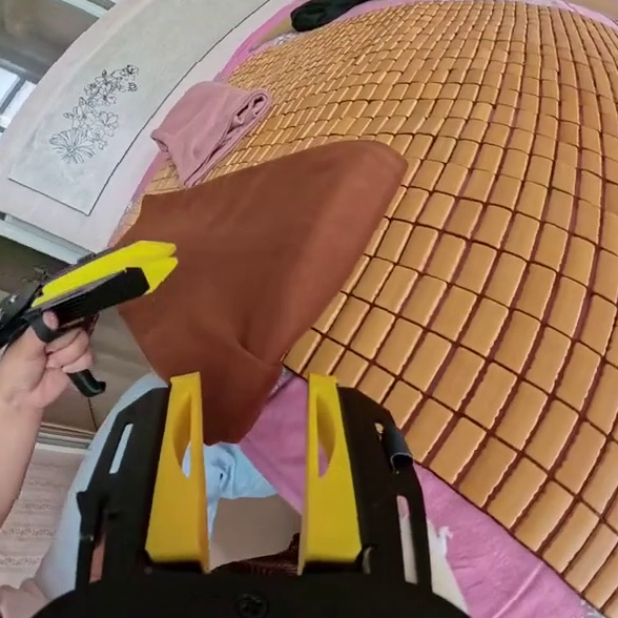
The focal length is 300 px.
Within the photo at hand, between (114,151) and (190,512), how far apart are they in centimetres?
111.2

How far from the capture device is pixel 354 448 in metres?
0.080

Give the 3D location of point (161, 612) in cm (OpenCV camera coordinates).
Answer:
(-2.4, 5.1, 2.8)

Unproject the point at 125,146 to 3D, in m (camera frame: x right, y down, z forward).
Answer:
(-0.569, -0.577, 0.808)

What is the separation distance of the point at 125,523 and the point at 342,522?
0.171ft

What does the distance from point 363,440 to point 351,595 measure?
0.048 m

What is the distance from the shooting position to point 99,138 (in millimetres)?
742

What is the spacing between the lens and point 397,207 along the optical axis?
0.807 feet

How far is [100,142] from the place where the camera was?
0.749 metres

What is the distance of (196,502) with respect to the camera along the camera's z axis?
0.057 m

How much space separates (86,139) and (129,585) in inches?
44.70

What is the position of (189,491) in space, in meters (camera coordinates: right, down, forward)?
(-0.029, 0.045, 0.060)

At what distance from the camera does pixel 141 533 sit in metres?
0.045

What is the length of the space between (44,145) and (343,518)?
1157 millimetres

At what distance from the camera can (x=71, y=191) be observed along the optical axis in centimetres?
73.5

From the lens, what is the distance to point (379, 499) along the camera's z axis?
0.064 m

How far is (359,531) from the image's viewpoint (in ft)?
0.183
